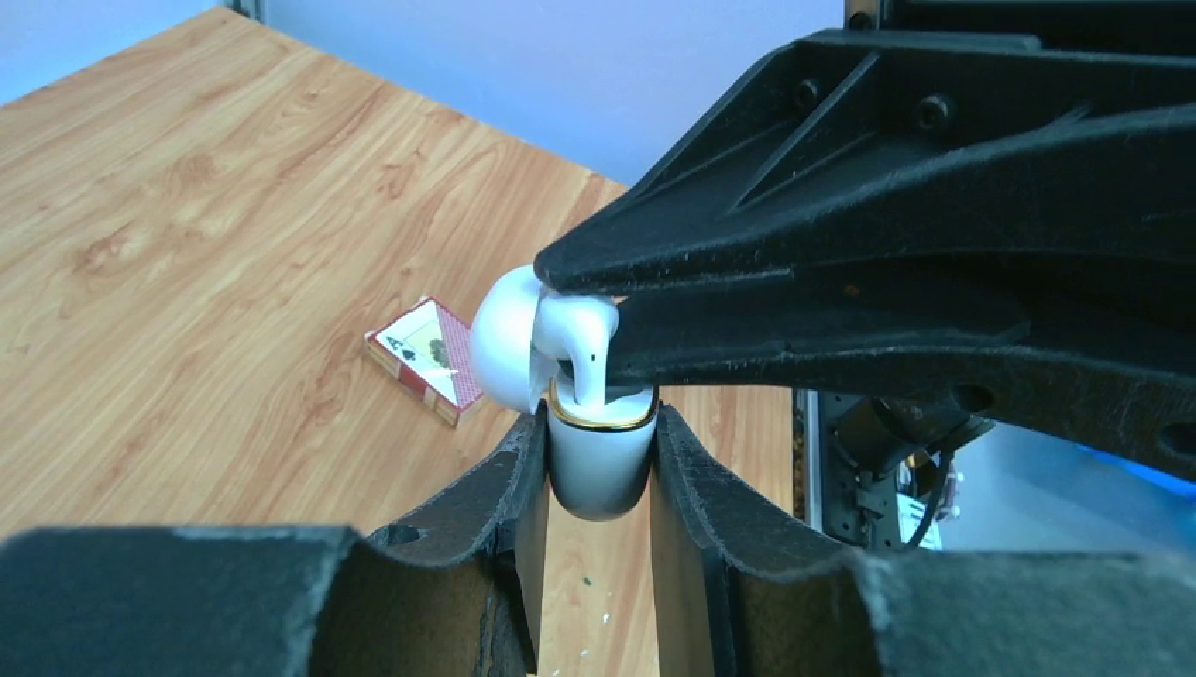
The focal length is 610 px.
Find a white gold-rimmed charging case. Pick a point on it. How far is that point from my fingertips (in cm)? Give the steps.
Where the fingertips would meet: pixel (603, 415), depth ≈ 14.9 cm
White gold-rimmed charging case: pixel (538, 327), depth ≈ 11.7 cm
Ahead = object depth - fingertip depth = 11.7 - 14.9 = -3.2 cm
Right of the fingertips ≈ -1.2 cm
Down from the fingertips ≈ -2.0 cm
Total distance = sqrt(ahead^2 + right^2 + down^2) = sqrt((-3.2)^2 + (-1.2)^2 + (-2.0)^2) = 4.0 cm
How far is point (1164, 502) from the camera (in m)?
0.69
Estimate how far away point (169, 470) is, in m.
0.36
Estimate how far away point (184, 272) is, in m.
0.44
